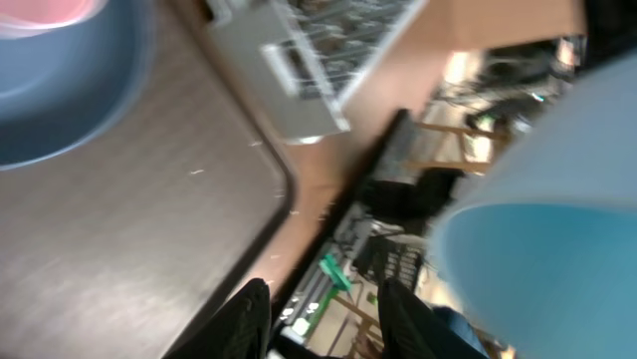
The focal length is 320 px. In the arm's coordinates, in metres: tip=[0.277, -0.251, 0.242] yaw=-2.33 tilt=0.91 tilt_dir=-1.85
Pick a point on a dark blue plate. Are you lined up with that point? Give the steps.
Dark blue plate: at (74, 70)
Where the gripper would land if lowered straight down: (89, 203)
Error right in the image: about -0.008 m
Error up in the image: about 0.103 m
Image right, in the arm's axes = (cos(yaw), sin(yaw)) = (cos(-2.33), sin(-2.33)) = (-0.688, -0.725)
Image up, in the arm's axes = (-sin(yaw), cos(yaw)) = (0.725, -0.688)
Move = error right * image right + error up * image up = -0.008 * (-0.688, -0.725) + 0.103 * (0.725, -0.688) = (0.080, -0.065) m
Goal = tip + move = (0.277, -0.251) + (0.080, -0.065) = (0.357, -0.316) m
Length of the move = sqrt(0.080^2 + (-0.065)^2) = 0.103 m
Lined up (within 0.02 m)? 0.103 >= 0.02, so no
